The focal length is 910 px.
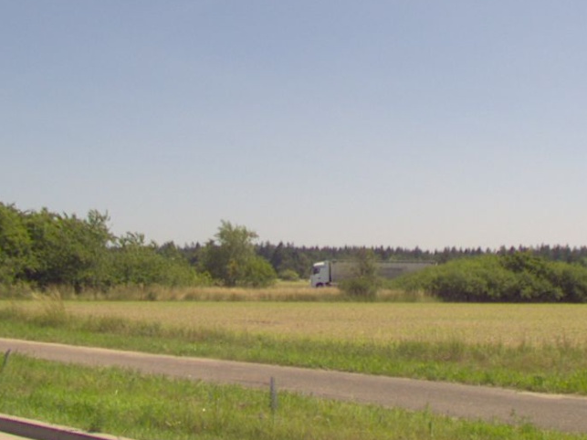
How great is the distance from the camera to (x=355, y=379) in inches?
513

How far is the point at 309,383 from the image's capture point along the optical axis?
1231cm

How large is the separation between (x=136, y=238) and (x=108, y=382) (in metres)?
68.7

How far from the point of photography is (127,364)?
1476cm

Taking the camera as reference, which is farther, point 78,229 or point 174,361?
point 78,229

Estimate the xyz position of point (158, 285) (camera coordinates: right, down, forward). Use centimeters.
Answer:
(-1117, 528, 7475)

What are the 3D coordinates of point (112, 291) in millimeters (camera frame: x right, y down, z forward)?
(-14127, 5475, 70669)

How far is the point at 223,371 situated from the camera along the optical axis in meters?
14.0

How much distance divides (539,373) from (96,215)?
218ft

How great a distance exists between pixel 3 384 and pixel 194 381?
246cm

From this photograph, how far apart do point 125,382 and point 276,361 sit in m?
3.96

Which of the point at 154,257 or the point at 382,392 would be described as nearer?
the point at 382,392

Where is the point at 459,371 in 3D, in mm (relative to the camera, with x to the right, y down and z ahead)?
(2402, 2145, 13191)

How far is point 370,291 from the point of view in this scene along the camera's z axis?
7881 centimetres

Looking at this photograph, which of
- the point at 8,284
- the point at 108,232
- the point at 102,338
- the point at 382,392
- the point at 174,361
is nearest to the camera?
the point at 382,392

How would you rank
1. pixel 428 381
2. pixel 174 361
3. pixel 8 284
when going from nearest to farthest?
pixel 428 381 → pixel 174 361 → pixel 8 284

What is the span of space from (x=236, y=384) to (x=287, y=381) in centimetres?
121

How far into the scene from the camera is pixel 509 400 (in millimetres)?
10944

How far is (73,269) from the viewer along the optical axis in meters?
72.0

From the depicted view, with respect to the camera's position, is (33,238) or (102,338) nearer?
(102,338)

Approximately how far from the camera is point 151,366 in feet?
47.5

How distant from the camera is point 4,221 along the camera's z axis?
72.6 meters

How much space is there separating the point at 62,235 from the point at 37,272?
3420 millimetres
